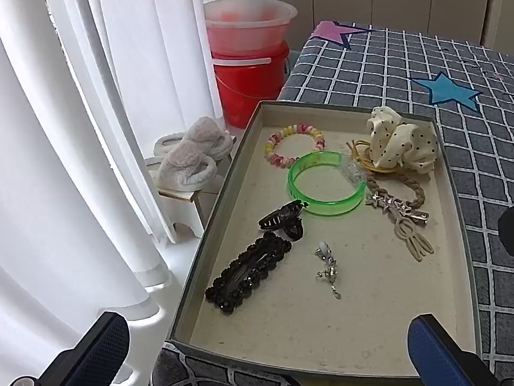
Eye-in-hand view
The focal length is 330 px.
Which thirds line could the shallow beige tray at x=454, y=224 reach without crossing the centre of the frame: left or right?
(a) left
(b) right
(b)
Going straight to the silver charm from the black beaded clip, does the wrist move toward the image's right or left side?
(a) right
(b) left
(a)
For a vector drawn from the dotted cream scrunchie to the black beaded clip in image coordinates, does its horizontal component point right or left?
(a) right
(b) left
(b)
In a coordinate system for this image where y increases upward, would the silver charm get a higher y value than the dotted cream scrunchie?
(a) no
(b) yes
(a)
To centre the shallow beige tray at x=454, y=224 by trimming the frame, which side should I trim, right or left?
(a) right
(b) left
(b)
